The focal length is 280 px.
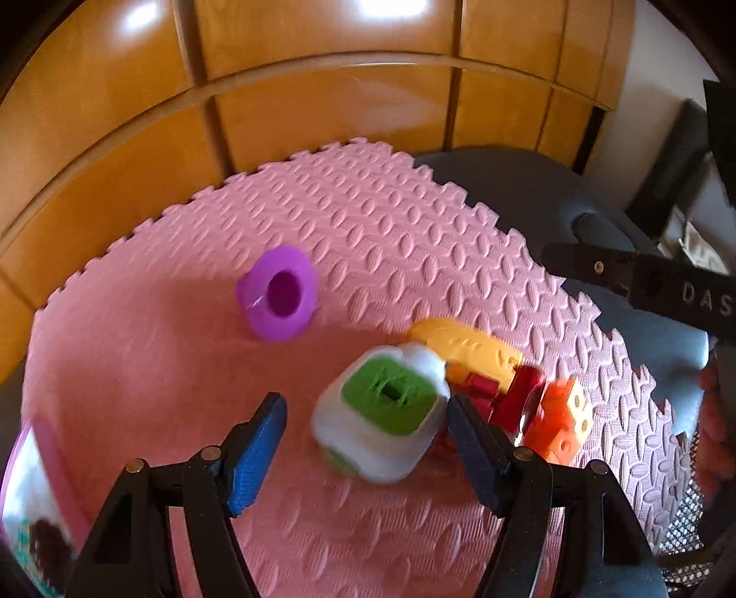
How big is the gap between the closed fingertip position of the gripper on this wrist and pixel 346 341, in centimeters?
5.4

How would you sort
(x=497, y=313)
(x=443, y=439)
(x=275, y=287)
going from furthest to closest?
(x=497, y=313), (x=275, y=287), (x=443, y=439)

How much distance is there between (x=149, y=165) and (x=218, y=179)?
0.099 m

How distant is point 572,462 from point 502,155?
48.4 cm

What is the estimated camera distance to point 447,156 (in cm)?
36.5

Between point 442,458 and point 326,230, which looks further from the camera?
point 326,230

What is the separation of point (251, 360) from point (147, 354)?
0.094 metres

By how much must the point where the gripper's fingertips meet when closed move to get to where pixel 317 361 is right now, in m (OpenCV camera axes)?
(-0.030, -0.010, 0.039)

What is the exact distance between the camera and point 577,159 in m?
0.722

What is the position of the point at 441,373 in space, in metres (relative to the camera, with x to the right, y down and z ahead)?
(0.035, 0.024, 0.128)

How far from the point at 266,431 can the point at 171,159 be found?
335 mm

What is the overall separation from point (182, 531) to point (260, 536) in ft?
0.173

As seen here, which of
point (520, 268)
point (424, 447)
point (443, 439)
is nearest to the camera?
point (424, 447)

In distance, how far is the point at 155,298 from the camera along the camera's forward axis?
0.197m

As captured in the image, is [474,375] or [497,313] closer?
[474,375]

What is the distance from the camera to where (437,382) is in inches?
4.79

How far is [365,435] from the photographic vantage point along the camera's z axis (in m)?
0.105

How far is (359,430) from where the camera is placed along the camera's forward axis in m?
0.106

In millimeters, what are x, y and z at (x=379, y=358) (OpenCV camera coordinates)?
(6, 17, 127)

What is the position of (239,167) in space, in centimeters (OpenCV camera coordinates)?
(-16.4, -19.9, 30.0)

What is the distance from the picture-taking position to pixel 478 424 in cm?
9.1

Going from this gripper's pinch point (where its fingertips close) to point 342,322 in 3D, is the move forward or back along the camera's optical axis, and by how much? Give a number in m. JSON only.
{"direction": "forward", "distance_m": 0.054}

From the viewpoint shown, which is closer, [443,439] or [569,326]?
[443,439]

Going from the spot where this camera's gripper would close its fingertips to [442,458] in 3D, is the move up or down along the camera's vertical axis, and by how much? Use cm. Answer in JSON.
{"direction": "down", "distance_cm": 4.0}

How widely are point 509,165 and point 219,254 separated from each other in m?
0.444

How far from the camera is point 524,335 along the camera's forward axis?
0.178 metres

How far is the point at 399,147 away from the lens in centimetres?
40.6
